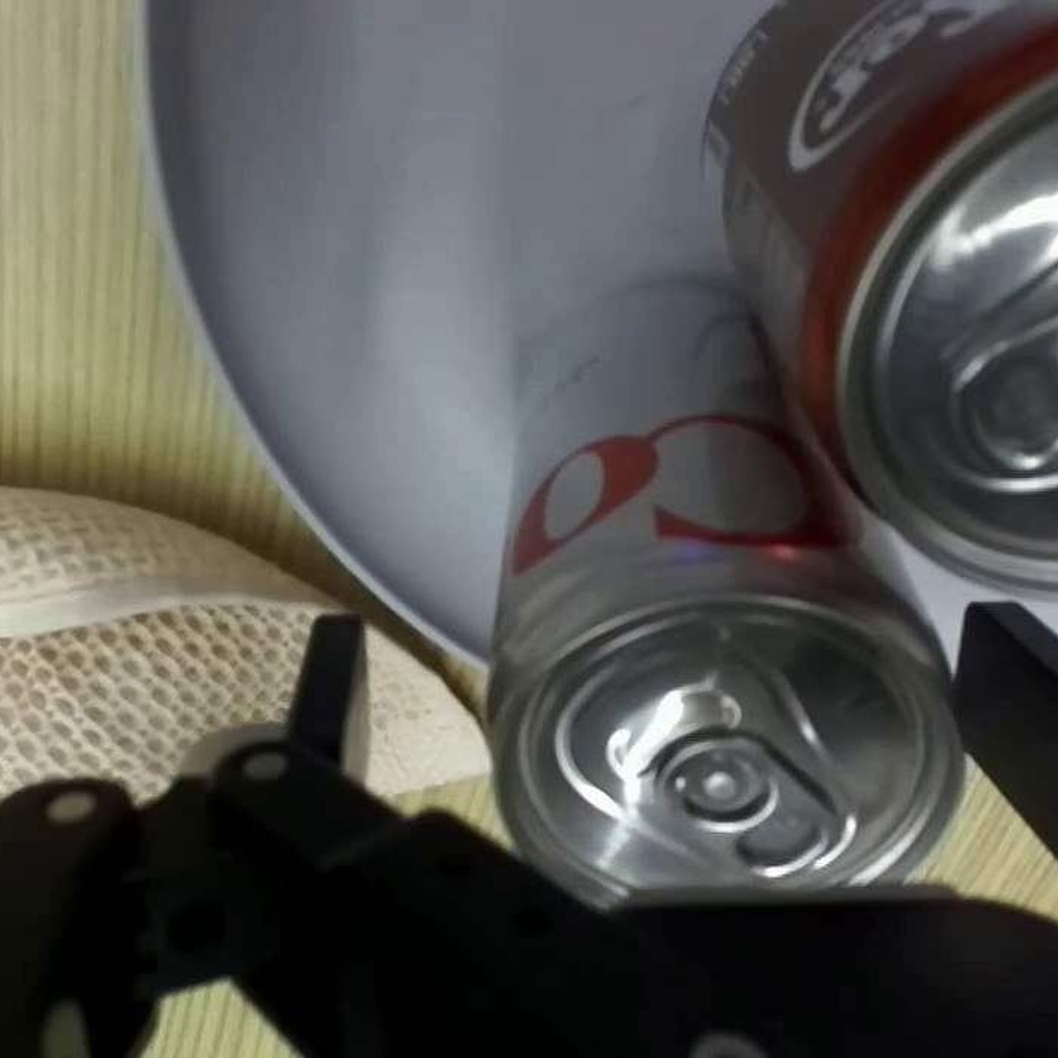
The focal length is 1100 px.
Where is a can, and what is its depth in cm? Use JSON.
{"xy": [723, 734], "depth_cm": 12.6}
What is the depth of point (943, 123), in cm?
9.8
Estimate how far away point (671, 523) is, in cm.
13.7
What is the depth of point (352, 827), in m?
0.10
